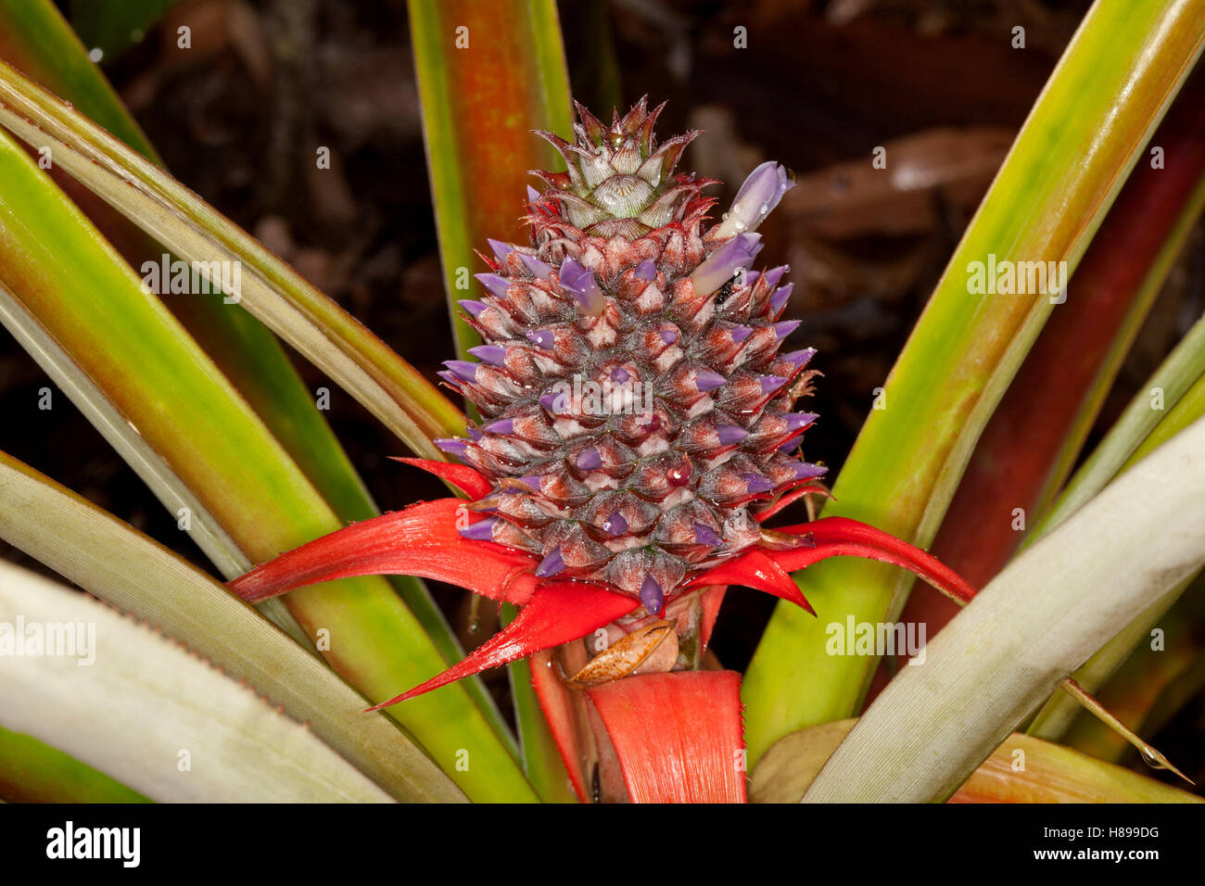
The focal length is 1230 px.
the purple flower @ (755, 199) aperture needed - 0.8 cm
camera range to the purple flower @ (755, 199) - 25.3 cm
